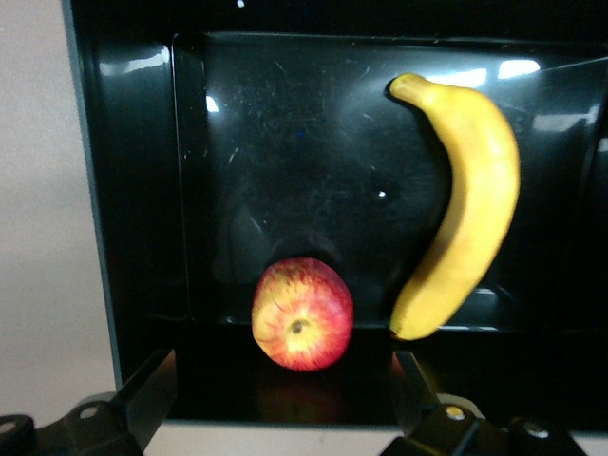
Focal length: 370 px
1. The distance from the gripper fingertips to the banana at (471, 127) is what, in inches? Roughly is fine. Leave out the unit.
7
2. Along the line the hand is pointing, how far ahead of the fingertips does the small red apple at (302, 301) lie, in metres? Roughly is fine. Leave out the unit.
0.07
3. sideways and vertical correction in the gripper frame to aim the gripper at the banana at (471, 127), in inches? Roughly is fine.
4 right, 5 up
